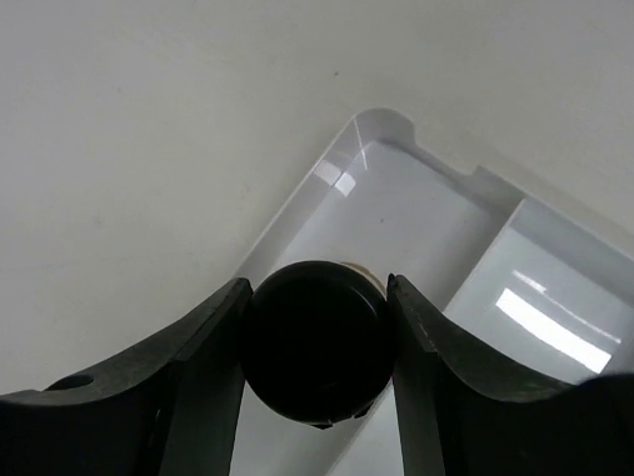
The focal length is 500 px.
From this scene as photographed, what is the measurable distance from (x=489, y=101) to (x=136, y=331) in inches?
8.35

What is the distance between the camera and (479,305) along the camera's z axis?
0.224m

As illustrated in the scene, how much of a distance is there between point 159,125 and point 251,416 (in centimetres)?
16.1

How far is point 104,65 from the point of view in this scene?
28.7cm

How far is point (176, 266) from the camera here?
256mm

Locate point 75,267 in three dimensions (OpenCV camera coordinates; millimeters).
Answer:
(-127, 16, 266)

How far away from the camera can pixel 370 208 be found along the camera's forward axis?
0.241 m

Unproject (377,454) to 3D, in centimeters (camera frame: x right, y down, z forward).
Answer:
(2.7, 9.6, 22.0)

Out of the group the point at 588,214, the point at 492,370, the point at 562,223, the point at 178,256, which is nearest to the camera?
the point at 492,370

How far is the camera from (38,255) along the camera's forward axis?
0.889 feet

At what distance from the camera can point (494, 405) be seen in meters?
0.048

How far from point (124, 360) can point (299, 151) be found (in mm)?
182

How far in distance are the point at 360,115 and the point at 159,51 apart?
5.43 inches

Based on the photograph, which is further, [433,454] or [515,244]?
[515,244]

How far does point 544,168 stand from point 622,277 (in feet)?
0.203

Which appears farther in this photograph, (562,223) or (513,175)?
(513,175)

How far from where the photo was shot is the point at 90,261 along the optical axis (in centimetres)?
26.5

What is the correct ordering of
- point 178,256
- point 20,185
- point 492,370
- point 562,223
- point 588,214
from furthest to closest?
point 20,185 > point 178,256 > point 588,214 > point 562,223 > point 492,370

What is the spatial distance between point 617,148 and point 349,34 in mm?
147

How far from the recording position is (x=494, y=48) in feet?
0.814

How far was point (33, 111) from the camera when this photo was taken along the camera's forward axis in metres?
0.290

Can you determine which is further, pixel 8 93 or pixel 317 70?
pixel 8 93

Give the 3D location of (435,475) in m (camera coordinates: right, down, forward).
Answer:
(0.019, 0.037, 0.078)
